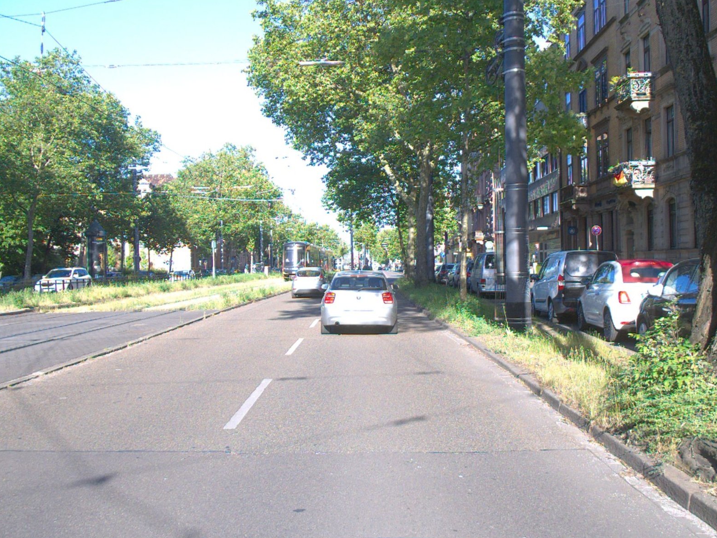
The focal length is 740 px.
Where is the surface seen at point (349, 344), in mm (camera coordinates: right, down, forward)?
(-178, 1415, 14580)

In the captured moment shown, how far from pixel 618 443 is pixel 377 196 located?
4871 centimetres

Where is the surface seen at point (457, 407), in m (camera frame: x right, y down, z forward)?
(1.10, 1.46, 8.13)

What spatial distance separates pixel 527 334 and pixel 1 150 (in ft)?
151

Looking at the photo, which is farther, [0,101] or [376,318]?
[0,101]

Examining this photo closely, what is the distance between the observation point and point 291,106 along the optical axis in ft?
116

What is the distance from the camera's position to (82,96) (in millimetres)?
54418

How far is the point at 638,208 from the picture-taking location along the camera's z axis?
3453 centimetres

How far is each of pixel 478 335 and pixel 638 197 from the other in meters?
22.0

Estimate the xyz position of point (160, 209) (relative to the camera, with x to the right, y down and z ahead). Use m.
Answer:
(-19.89, -5.68, 74.71)

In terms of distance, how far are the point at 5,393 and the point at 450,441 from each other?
585 centimetres

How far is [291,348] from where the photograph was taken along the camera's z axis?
13890 mm

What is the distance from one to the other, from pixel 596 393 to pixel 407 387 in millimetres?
2796

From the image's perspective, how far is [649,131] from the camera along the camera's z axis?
3368 cm

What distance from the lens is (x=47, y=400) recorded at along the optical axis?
8867 millimetres

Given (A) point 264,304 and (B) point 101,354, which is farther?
(A) point 264,304

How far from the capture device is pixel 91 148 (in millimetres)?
57167

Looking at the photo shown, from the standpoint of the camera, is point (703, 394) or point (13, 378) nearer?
point (703, 394)

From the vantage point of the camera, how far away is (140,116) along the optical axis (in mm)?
63335

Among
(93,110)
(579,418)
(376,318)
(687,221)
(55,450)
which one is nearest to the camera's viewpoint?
(55,450)

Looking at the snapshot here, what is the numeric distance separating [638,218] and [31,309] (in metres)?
26.4

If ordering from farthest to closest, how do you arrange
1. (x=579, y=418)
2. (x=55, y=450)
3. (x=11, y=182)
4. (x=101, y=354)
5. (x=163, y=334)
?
(x=11, y=182)
(x=163, y=334)
(x=101, y=354)
(x=579, y=418)
(x=55, y=450)

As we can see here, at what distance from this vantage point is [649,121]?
33611mm
